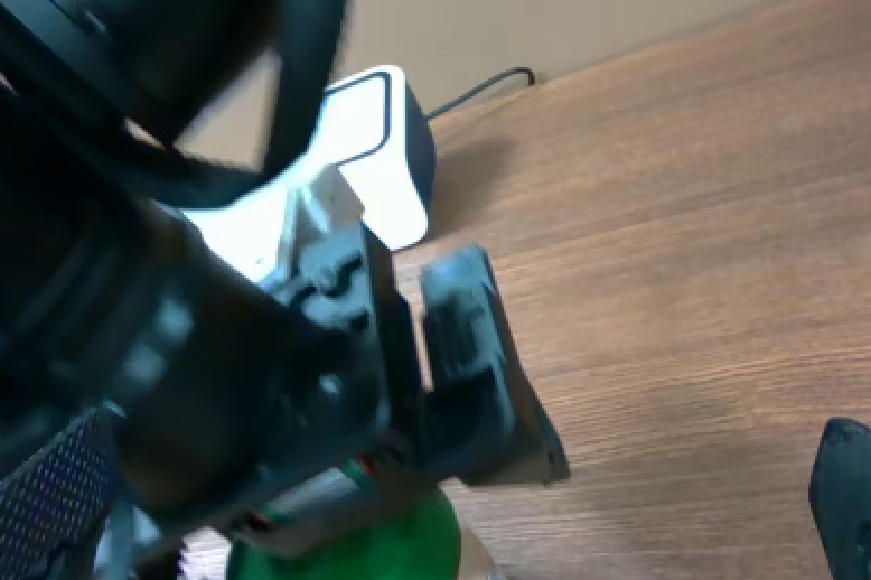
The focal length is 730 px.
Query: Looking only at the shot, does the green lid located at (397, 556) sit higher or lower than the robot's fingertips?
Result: Lower.
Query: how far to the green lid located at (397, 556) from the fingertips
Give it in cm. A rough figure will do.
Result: Roughly 11 centimetres.
